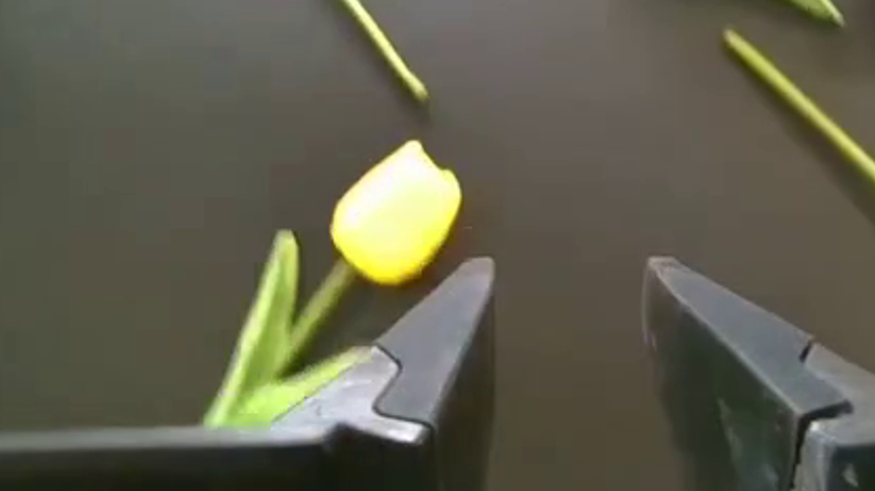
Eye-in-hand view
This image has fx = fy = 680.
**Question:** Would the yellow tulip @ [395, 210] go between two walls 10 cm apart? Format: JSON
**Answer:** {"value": true}

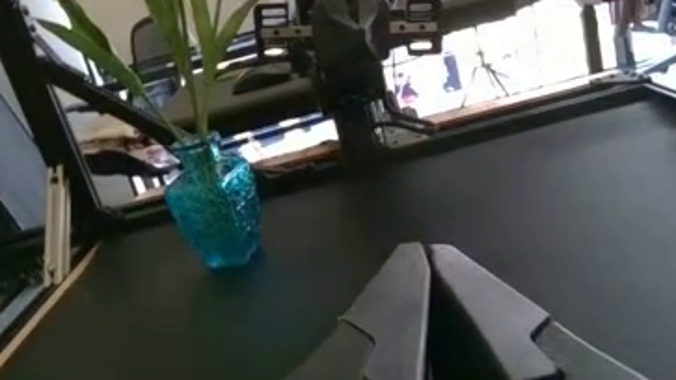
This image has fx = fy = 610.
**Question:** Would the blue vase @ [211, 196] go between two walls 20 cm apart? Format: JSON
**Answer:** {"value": true}

